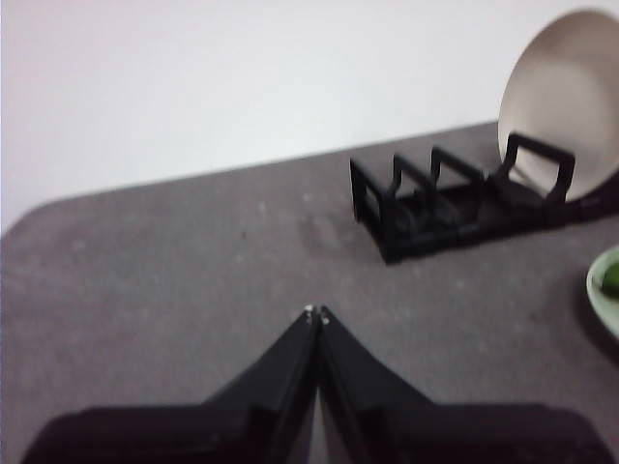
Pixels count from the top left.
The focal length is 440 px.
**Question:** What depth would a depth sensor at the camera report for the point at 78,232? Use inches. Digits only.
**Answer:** 24.1

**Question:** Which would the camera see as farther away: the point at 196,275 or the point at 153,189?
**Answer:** point at 153,189

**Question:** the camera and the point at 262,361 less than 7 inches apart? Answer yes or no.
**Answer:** Yes

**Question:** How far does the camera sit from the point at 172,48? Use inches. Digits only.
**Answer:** 27.2

